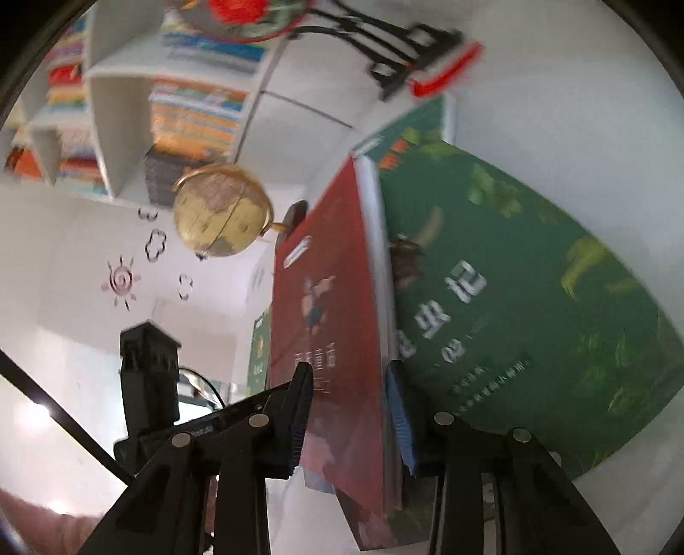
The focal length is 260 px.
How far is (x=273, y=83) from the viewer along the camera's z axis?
11.90 inches

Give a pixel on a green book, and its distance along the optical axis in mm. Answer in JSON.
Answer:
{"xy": [535, 299], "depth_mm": 86}

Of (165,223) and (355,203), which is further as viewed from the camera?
(165,223)

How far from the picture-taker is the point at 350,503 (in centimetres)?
14.0

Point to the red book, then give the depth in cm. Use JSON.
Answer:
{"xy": [324, 308], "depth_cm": 17.8}

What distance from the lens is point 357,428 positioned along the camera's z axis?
0.128 metres

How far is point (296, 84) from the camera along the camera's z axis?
1.010 feet

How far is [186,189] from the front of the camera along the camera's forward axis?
1.220 feet

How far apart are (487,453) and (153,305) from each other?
1949mm

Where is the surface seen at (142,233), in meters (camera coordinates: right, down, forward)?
(-1.512, -0.516, 1.487)

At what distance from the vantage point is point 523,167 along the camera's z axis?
10.6 cm

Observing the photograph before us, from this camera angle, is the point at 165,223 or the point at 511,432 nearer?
the point at 511,432

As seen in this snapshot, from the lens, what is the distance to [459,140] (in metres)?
0.156

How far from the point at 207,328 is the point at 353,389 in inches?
70.41

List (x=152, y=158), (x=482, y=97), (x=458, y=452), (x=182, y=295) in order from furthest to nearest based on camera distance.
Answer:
(x=182, y=295)
(x=152, y=158)
(x=482, y=97)
(x=458, y=452)

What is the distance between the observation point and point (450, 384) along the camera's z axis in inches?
4.30

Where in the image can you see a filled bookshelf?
(128, 107)

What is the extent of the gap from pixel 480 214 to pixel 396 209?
6.2 centimetres

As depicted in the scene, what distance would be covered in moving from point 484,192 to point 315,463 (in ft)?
0.658

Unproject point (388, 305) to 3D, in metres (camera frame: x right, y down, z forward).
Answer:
(0.023, 0.002, 0.137)
